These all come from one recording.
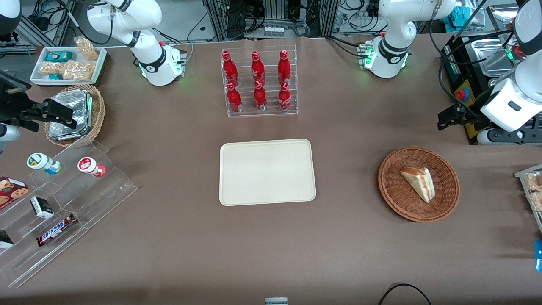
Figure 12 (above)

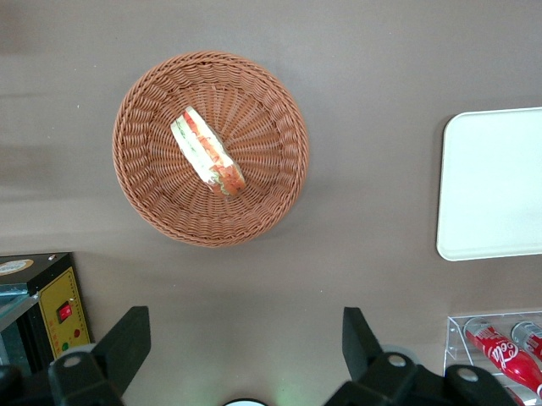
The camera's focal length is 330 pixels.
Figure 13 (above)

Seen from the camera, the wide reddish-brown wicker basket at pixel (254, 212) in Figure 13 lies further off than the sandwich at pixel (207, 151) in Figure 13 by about 10.8 centimetres.
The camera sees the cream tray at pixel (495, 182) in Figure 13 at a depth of 57.7 centimetres.
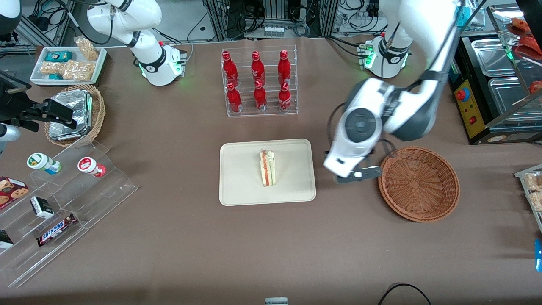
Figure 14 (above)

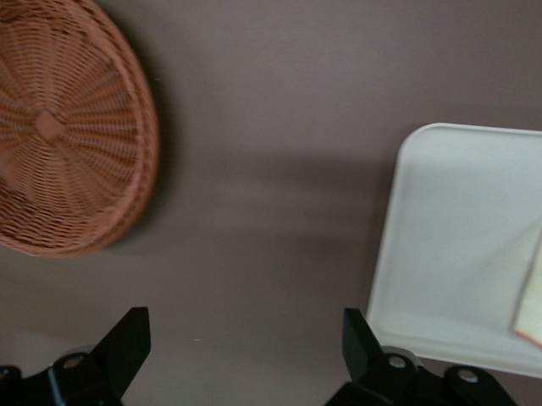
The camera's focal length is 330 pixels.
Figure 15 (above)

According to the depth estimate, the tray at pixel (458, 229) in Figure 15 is 34.2 centimetres from the camera.
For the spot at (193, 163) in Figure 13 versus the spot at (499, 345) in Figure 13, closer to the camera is the spot at (193, 163) in Figure 13.
